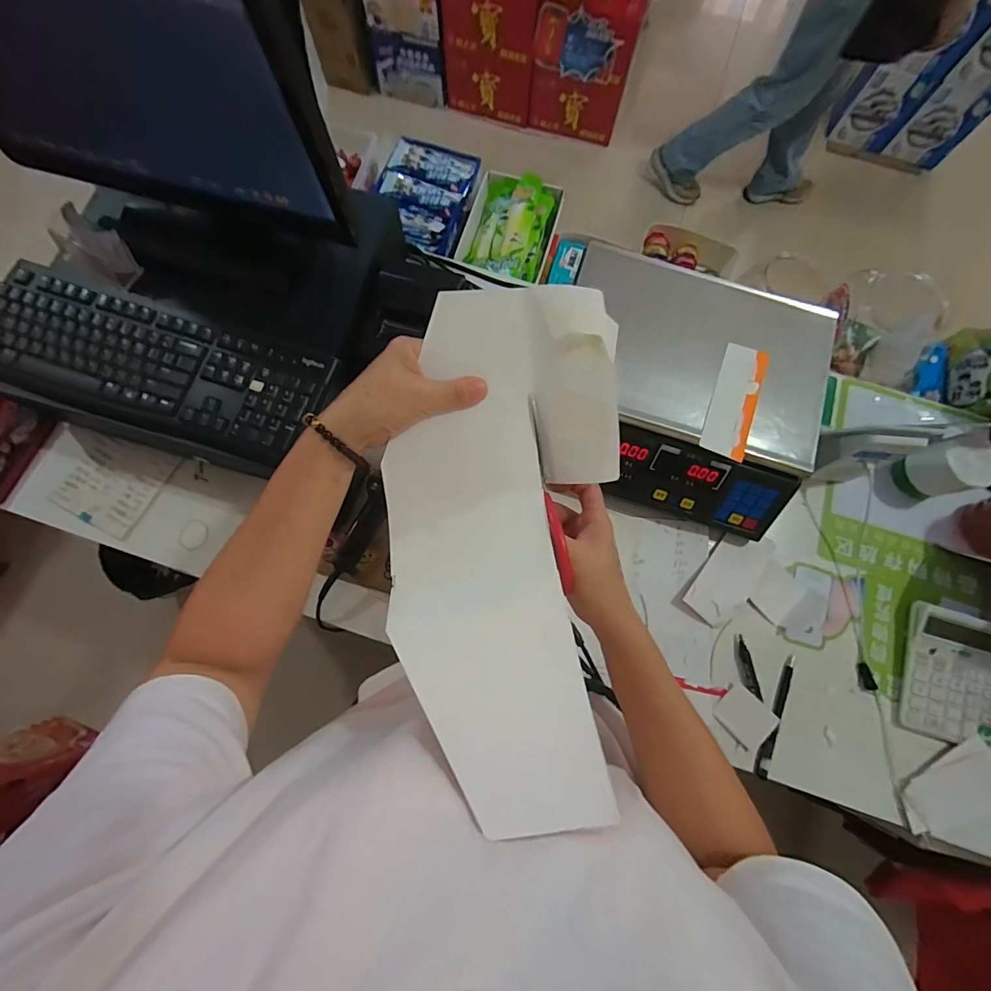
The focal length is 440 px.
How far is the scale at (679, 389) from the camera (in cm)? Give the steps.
Edge pixels: (574, 281), (829, 359)
True size ≈ 35.4 cm
Size in the image = sqrt((829 - 574)^2 + (359 - 281)^2) = 267 px
Depth = focal length * true size / size in the image = 440 * 35.4 / 267 = 58.3 cm
